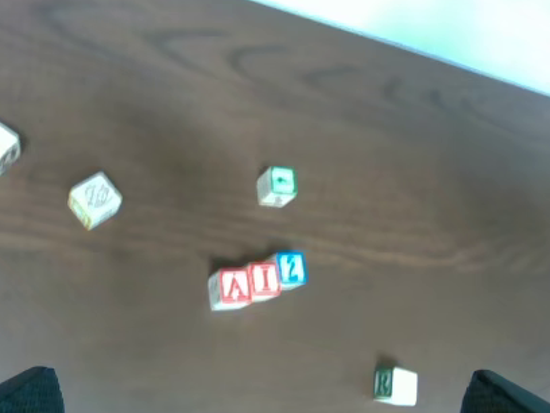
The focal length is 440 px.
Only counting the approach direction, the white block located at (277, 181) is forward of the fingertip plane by 35.5cm.
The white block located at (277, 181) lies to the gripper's right.
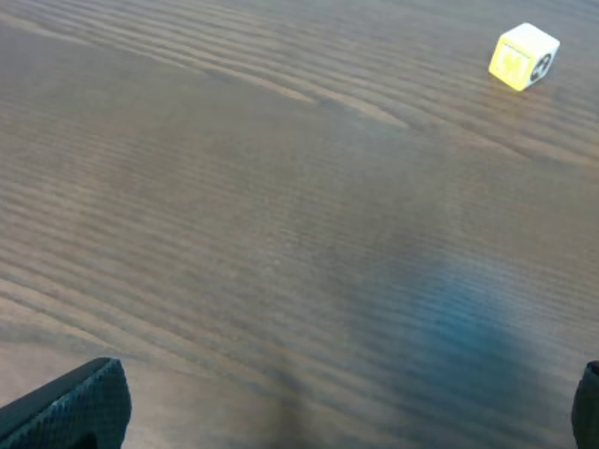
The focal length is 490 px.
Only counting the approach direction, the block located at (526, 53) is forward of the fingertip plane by 26.6cm.
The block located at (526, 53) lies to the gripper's right.
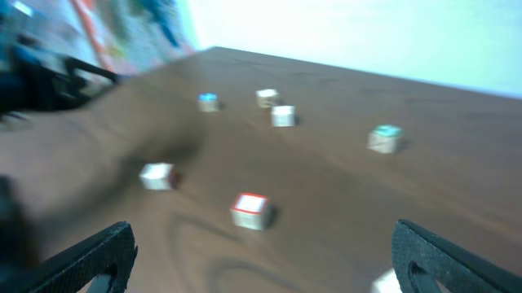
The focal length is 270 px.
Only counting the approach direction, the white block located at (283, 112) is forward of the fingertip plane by 39.4cm.
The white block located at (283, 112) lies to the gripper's right.
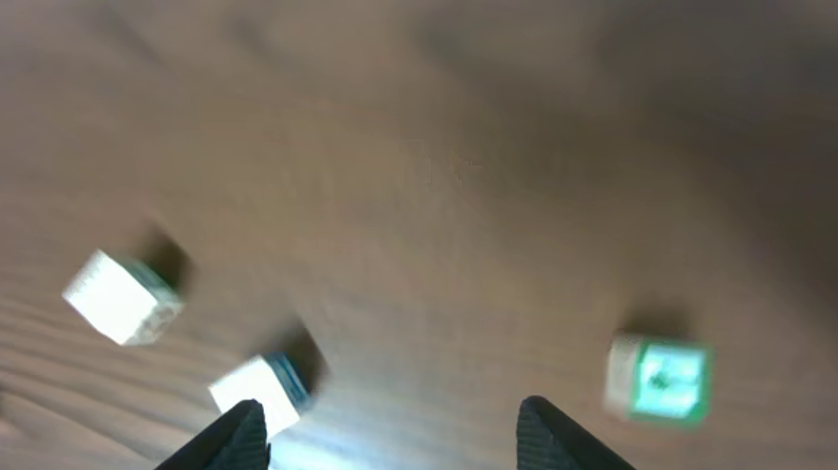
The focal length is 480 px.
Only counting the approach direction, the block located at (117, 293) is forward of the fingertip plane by 12.9cm.
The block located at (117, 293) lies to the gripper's left.
